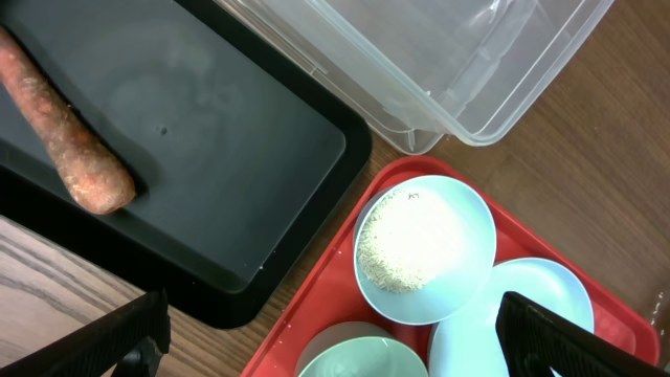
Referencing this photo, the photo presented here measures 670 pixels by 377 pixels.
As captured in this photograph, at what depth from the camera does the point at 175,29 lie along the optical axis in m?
0.244

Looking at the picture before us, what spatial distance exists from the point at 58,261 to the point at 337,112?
9.36 inches

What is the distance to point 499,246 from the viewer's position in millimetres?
329

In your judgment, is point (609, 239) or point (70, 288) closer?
point (70, 288)

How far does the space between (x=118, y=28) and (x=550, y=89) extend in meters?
0.366

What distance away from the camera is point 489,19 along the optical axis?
287mm

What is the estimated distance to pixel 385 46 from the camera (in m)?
0.278

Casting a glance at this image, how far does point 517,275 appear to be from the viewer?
13.26 inches

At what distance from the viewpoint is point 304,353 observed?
29.5 centimetres

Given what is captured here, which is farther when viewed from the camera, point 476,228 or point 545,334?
point 476,228

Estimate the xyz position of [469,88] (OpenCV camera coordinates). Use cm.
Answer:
(11.6, -8.8, 29.5)

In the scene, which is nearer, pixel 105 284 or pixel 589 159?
pixel 105 284

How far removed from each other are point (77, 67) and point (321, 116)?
0.176 metres

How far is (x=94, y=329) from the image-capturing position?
0.070m

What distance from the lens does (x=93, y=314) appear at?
262mm

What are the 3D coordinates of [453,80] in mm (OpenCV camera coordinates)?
(102, -94, 292)

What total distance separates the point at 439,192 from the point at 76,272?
294 mm

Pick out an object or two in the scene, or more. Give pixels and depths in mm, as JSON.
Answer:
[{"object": "black tray", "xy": [209, 136], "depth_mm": 260}]
